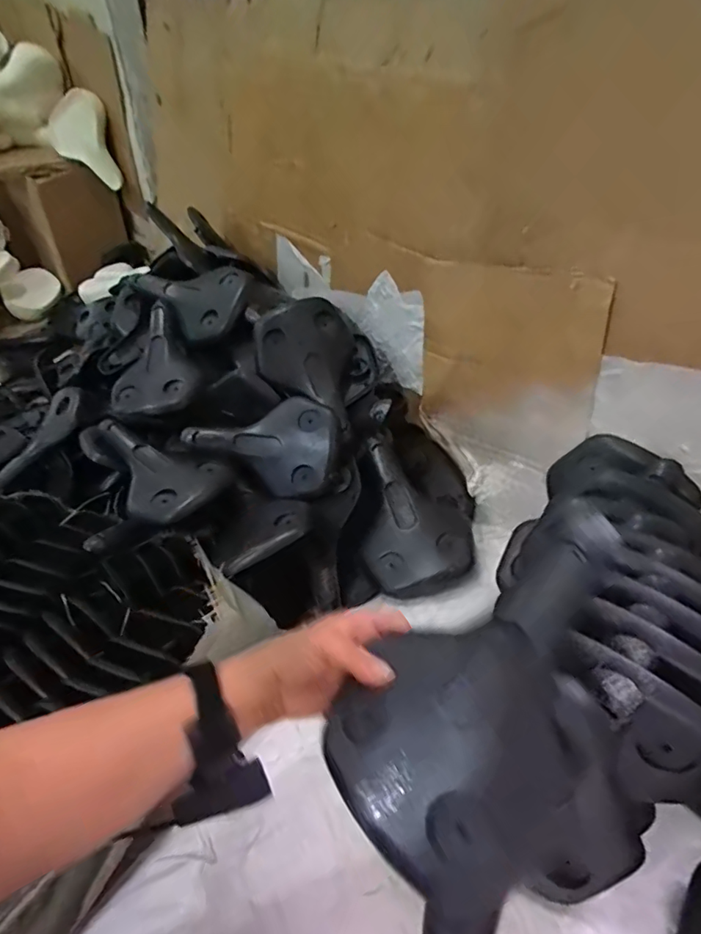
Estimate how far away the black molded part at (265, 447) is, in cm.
83.1
